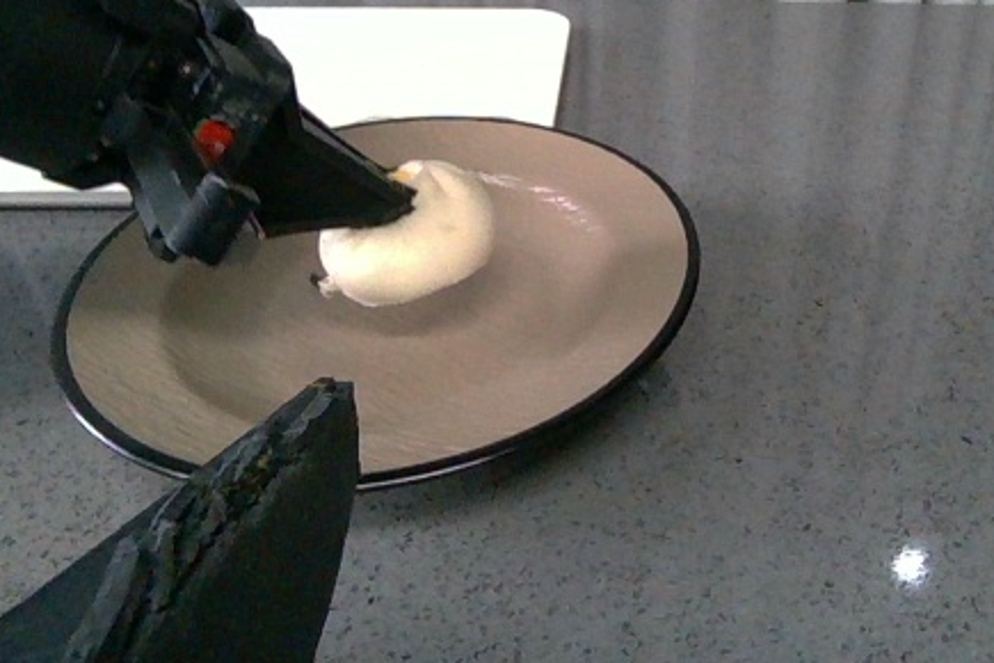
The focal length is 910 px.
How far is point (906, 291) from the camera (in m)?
0.394
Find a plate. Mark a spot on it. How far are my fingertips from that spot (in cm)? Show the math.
Where the fingertips would meet: at (705, 407), depth ≈ 10.0 cm
Plate: at (179, 353), depth ≈ 30.4 cm
Ahead = object depth − fingertip depth = 30.4 − 10.0 = 20.4 cm
Right of the fingertips ≈ -16.1 cm
Down from the fingertips ≈ 2.8 cm
Straight-line distance = √(ahead² + right² + down²) = √(20.4² + (-16.1)² + 2.8²) = 26.1 cm
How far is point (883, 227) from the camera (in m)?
0.438
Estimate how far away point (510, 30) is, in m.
0.657
